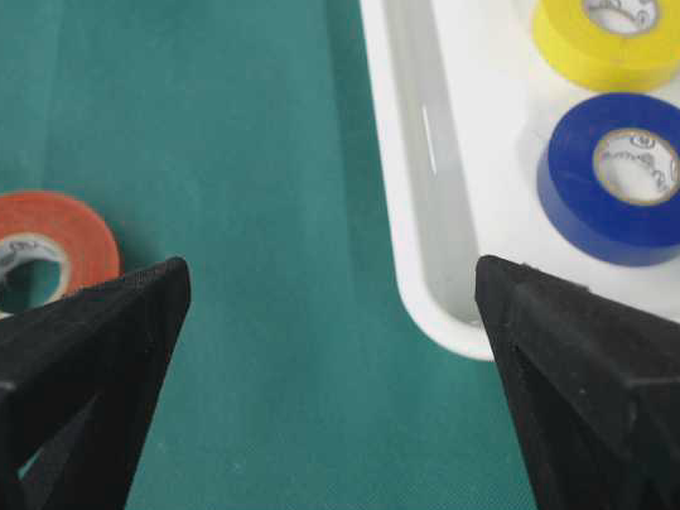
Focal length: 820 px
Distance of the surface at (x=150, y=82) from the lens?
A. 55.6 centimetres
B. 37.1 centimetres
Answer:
B.
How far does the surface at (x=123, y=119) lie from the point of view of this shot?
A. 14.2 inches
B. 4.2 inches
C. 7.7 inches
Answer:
A.
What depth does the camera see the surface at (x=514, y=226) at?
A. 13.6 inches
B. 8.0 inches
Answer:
A.
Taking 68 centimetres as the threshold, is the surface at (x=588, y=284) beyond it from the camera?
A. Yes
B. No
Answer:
B.
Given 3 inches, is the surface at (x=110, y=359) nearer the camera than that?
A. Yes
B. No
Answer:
B.
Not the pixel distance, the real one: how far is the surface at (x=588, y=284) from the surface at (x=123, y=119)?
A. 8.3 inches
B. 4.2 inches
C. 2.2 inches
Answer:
A.
